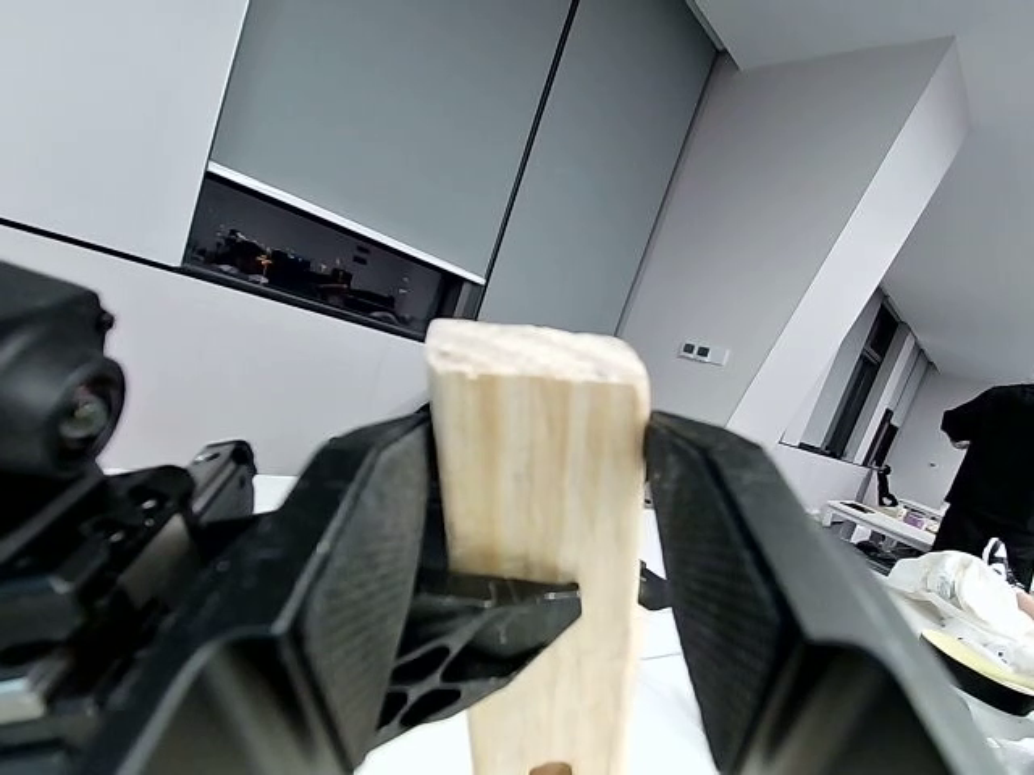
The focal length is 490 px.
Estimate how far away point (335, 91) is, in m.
1.56
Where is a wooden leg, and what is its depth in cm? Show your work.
Pixel: (540, 410)
Opposite edges: (449, 547), (637, 547)
Apparent size = 637 - 449 = 188 px
Real size ≈ 3.8 cm
Depth = focal length · real size / apparent size = 490 · 3.8 / 188 = 9.9 cm
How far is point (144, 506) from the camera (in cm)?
9.3
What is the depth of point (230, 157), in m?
1.48
